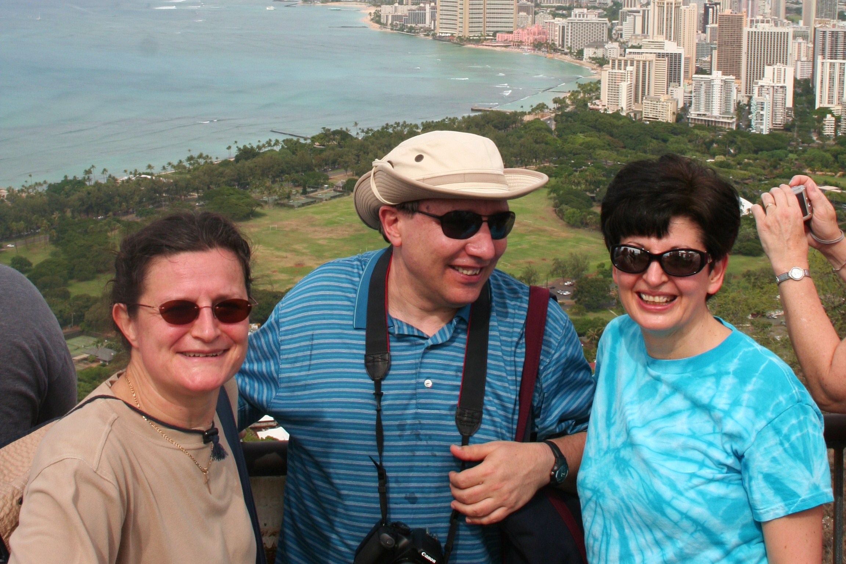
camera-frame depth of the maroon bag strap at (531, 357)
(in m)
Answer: 1.97
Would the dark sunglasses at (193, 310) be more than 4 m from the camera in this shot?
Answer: no
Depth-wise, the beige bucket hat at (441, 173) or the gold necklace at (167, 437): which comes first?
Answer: gold necklace
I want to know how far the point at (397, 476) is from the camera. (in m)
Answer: 1.95
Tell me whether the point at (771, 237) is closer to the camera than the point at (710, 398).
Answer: no
